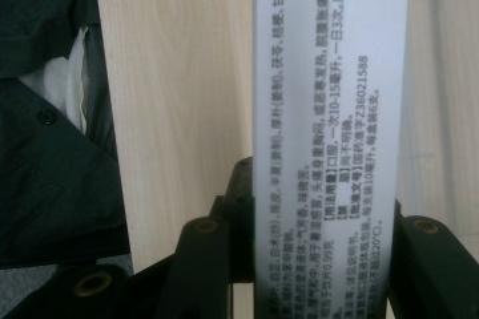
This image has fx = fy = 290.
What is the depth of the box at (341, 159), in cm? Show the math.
Physical size ≈ 3.2 cm
Endpoints: (253, 158), (396, 160)
Size in the image = √((396 − 253)² + (160 − 158)²) = 143 px
Distance = focal length × physical size / size in the image = 290 × 3.2 / 143 = 6.5 cm
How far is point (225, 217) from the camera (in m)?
0.08
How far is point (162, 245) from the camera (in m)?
0.27
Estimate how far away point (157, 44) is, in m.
0.25
